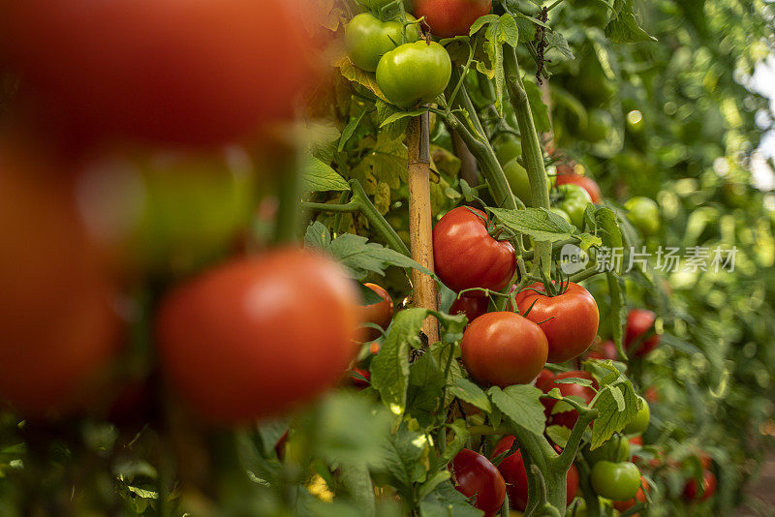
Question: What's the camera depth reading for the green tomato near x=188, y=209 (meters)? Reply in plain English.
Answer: It's about 0.382 meters away.

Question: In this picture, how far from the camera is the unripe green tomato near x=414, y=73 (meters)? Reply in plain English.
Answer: Around 0.788 meters.

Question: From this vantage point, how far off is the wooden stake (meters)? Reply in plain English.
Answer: It's about 0.854 meters away.

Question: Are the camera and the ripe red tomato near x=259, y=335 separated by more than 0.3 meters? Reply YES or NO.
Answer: YES

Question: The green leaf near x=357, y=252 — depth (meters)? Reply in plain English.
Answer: It's 0.679 meters away.

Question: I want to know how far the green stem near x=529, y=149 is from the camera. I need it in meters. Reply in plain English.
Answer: 0.921 meters or so.

